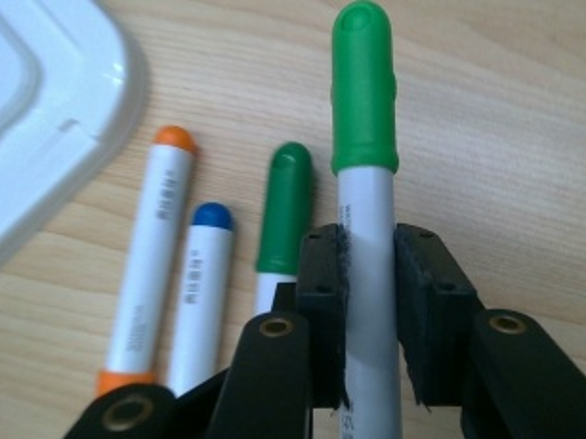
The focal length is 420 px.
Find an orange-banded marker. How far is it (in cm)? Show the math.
Position in the image: (144, 289)
Edges: (129, 258), (170, 268)
Apparent size = √((170 - 129)² + (268 - 258)²) = 42 px
True size ≈ 1.4 cm
Depth = focal length · true size / apparent size = 420 · 1.4 / 42 = 14.0 cm
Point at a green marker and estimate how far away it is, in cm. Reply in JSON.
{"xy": [287, 205], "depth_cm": 14.1}
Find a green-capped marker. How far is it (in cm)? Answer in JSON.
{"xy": [363, 90], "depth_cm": 9.6}
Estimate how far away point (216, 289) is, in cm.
14.1
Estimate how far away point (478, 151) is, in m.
0.153
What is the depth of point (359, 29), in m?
0.098
